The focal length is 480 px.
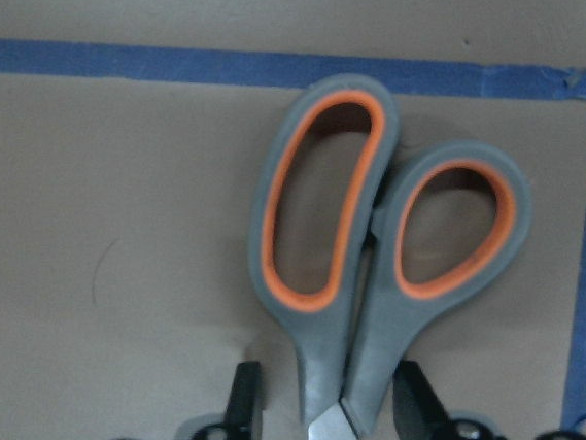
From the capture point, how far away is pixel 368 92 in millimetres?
138

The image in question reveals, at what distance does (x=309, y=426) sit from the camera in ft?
0.491

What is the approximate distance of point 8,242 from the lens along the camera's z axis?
15.1 cm

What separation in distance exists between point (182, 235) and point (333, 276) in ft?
0.158

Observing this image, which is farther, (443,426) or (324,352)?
(324,352)

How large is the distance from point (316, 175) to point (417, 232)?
0.117ft

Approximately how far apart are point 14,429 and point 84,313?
48 mm

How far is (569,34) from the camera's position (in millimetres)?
140

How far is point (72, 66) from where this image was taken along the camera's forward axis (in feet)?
0.472

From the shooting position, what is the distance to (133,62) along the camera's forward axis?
0.470ft

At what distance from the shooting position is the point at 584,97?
14.2cm

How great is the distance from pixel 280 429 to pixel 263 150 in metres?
0.090

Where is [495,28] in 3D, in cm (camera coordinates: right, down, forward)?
(5.9, -5.6, 14.0)

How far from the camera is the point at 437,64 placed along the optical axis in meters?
0.142

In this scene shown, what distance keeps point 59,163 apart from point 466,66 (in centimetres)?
12.6

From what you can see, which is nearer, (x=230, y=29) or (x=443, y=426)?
(x=443, y=426)

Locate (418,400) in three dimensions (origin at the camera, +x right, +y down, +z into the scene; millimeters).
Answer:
(34, 49, 130)

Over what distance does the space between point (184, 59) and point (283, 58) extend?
0.030m

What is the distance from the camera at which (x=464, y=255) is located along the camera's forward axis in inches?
5.82

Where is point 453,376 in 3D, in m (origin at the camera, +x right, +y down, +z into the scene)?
(0.051, 0.050, 0.153)
